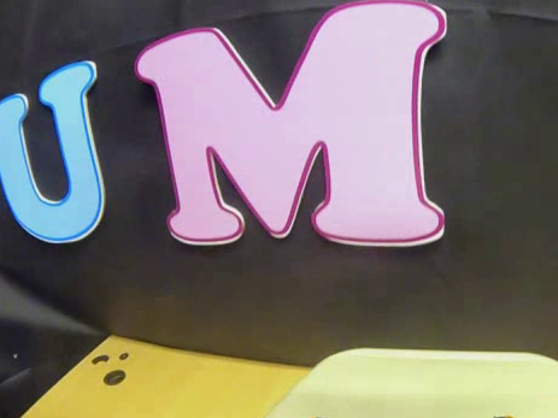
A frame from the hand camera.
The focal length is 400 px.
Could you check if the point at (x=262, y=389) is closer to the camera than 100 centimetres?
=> yes
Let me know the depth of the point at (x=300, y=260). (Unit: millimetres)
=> approximately 480 millimetres
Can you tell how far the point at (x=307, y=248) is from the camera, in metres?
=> approximately 0.467 metres
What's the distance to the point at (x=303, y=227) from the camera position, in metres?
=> approximately 0.452 metres
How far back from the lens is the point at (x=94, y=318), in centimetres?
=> approximately 78.6 centimetres
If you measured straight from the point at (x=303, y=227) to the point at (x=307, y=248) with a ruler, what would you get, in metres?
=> approximately 0.034 metres
